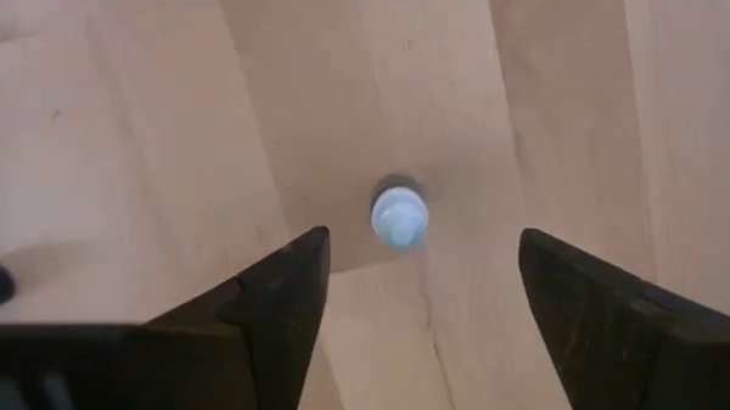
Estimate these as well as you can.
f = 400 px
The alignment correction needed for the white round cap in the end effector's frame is 0.8 cm left and 0.6 cm up.
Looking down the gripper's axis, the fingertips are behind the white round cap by 1.3 cm.
